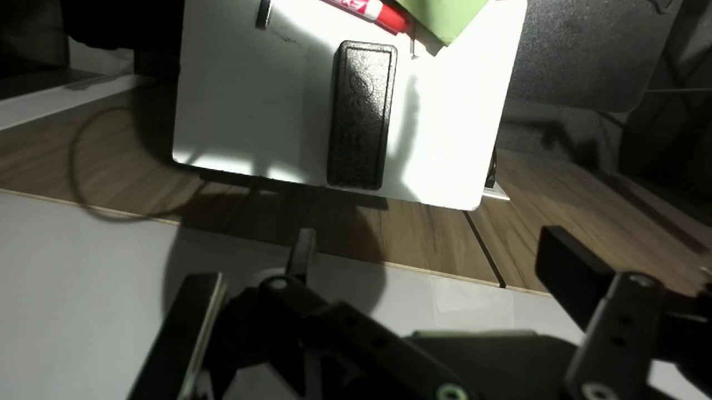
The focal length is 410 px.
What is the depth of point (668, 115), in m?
1.260
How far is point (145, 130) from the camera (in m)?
0.920
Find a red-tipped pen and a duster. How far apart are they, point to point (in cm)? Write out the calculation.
Red-tipped pen: pixel (384, 17), depth ~ 35.0 cm
Duster: pixel (361, 117), depth ~ 38.0 cm
Difference in the image plane ~ 8.2 cm
Depth difference = 38.0 - 35.0 = 3.0 cm
Total distance = sqrt(difference in the image plane**2 + depth difference**2) = sqrt(8.2**2 + 3.0**2) = 8.7 cm
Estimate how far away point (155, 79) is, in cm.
135.7
